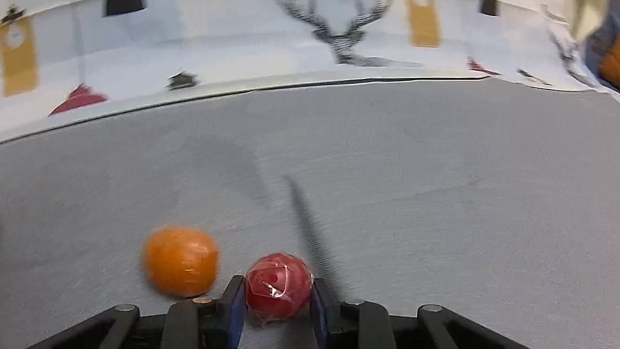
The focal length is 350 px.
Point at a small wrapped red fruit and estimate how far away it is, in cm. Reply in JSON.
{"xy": [279, 285], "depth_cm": 12.8}
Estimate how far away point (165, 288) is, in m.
0.160
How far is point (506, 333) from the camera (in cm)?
13.6
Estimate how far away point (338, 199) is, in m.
0.220
